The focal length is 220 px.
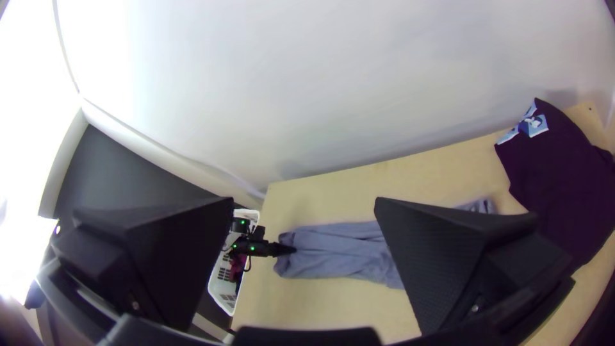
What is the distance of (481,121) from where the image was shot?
440mm

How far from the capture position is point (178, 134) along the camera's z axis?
91.3cm

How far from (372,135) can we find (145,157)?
168.9 centimetres

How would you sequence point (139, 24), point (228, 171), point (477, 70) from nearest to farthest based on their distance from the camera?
point (477, 70) < point (139, 24) < point (228, 171)

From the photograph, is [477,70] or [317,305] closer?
[477,70]

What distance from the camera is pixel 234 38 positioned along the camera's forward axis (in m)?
0.422

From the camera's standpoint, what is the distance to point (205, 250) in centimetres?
7.3

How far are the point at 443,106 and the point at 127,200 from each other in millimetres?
1987

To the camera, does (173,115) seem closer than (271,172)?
Yes

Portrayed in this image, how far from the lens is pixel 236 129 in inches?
30.09

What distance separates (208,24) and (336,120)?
1.362ft

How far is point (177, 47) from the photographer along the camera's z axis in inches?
17.92

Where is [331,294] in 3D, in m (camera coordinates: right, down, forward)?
(0.061, 0.384, 0.477)

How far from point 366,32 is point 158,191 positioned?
1806 mm

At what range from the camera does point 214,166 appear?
3.849 ft

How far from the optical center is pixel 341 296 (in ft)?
1.492

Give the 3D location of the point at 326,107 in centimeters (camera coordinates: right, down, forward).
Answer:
(4.8, -10.4, 57.1)

